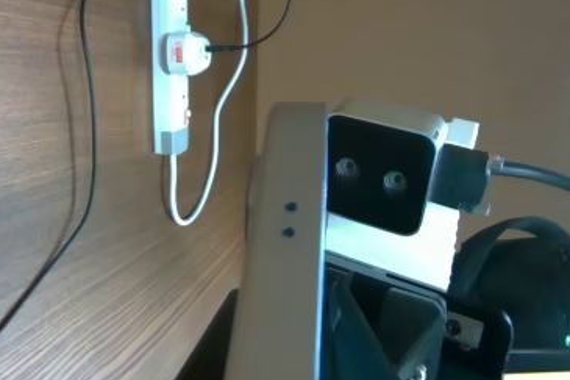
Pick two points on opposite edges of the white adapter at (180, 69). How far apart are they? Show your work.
True size ≈ 6.2 cm
Endpoints: (152, 69), (205, 69)
Size in the image = 205 − 152 = 53 px
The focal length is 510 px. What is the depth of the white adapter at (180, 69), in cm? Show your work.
Depth = focal length × true size / size in the image = 510 × 6.2 / 53 = 59.7 cm
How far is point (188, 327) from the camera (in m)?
0.74
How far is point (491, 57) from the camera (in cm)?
89.8
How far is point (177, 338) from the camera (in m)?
0.71
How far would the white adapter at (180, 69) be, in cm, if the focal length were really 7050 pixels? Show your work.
Depth = focal length × true size / size in the image = 7050 × 6.2 / 53 = 824.7 cm
